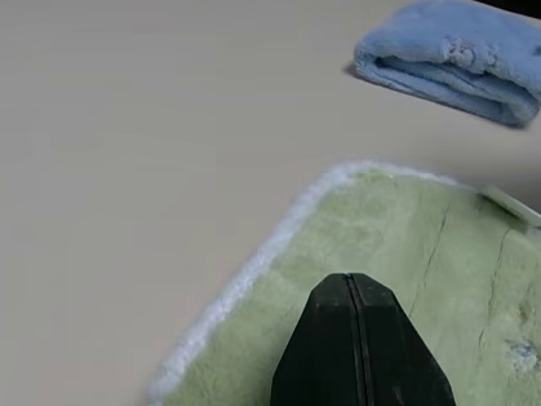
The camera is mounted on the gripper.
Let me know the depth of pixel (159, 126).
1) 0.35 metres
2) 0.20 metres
1
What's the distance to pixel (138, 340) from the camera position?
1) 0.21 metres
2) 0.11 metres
1
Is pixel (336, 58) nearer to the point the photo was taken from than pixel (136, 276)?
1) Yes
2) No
2
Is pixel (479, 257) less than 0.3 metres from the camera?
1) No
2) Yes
2
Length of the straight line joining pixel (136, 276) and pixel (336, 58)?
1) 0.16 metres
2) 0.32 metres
2
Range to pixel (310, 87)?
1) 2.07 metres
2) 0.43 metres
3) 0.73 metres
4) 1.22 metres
2
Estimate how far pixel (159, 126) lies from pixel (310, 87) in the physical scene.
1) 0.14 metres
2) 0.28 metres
1
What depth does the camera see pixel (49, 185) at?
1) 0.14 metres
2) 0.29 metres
2
